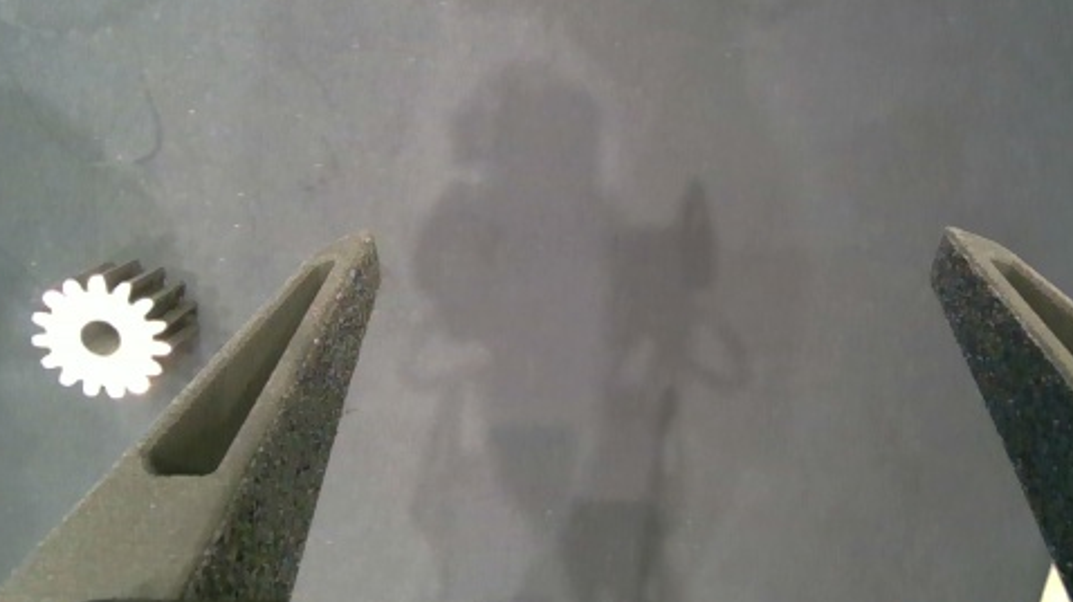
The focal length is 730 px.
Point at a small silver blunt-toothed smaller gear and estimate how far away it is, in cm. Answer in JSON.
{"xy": [117, 317], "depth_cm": 28.5}
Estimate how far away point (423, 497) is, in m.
0.353
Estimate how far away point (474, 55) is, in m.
0.302
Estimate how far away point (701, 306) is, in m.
0.342
